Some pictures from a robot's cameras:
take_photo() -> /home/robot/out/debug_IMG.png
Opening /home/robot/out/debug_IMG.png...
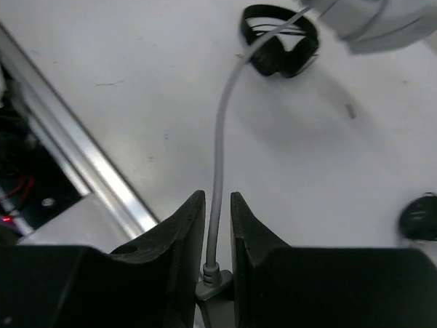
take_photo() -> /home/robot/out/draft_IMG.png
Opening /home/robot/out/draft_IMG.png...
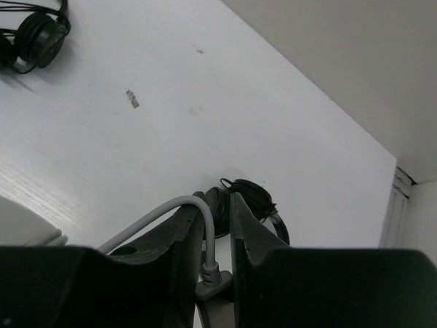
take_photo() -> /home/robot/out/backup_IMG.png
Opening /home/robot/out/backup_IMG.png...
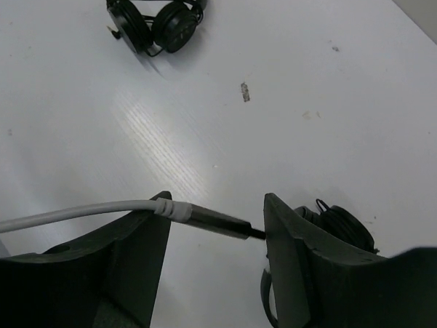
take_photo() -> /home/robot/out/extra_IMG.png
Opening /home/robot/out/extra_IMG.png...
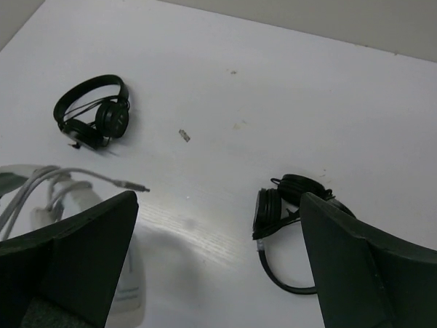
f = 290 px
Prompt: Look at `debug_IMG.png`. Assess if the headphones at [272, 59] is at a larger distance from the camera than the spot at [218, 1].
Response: no

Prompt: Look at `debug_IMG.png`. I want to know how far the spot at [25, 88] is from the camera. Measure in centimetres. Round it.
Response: about 43 centimetres

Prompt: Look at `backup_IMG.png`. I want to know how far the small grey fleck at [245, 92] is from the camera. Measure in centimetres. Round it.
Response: about 43 centimetres

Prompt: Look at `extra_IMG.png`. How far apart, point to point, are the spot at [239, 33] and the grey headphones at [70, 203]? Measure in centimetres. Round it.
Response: about 51 centimetres

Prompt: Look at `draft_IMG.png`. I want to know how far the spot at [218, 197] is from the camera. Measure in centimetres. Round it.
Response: about 40 centimetres

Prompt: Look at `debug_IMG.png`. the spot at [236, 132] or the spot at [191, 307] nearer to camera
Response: the spot at [191, 307]

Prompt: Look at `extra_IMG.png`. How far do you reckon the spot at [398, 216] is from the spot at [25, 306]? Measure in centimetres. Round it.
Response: about 49 centimetres

